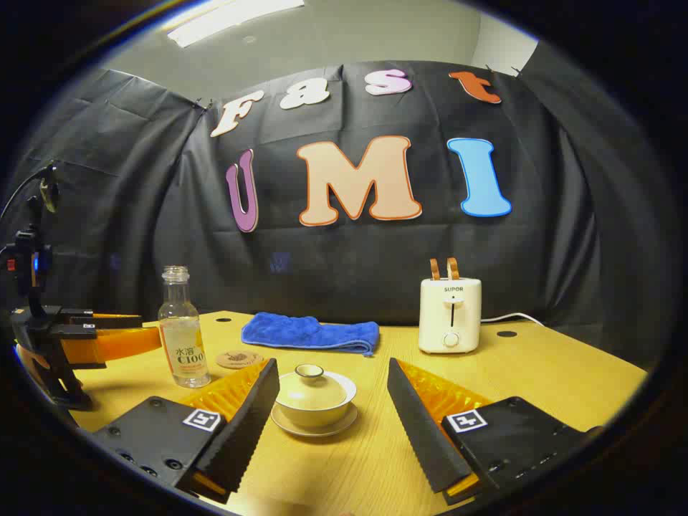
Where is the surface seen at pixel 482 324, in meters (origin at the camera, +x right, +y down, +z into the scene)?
(0.429, 0.228, 0.591)

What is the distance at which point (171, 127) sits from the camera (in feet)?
2.625

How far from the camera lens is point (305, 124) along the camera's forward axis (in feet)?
2.467

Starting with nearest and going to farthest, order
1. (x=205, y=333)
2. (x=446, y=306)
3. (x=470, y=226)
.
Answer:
1. (x=446, y=306)
2. (x=205, y=333)
3. (x=470, y=226)

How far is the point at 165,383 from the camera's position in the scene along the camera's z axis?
222mm

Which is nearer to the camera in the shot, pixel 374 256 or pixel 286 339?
pixel 286 339

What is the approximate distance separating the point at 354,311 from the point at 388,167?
0.531m

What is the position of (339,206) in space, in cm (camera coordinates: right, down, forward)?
(-1.4, -18.6, 70.8)

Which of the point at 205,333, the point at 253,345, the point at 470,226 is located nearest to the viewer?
the point at 253,345

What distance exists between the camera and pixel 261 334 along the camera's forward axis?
1.654ft

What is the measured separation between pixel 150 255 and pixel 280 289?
0.692m

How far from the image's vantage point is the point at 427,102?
2.091 feet

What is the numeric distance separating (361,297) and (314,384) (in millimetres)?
527

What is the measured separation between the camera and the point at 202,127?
879 mm

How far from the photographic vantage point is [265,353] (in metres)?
0.428

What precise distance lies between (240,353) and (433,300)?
409 mm

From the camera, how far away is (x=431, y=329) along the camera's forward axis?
42.2cm

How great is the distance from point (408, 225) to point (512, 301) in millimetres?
419

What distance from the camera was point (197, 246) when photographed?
0.834m

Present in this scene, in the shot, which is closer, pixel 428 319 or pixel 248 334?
pixel 428 319

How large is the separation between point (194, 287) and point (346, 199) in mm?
764

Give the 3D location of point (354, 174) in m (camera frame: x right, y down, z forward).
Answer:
(0.034, -0.302, 0.689)

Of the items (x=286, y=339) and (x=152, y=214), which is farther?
(x=152, y=214)
